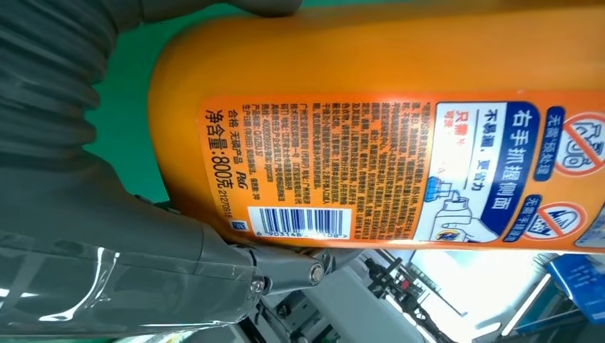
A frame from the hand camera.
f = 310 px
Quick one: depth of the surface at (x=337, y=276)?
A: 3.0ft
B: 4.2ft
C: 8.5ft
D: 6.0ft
B: 4.2ft
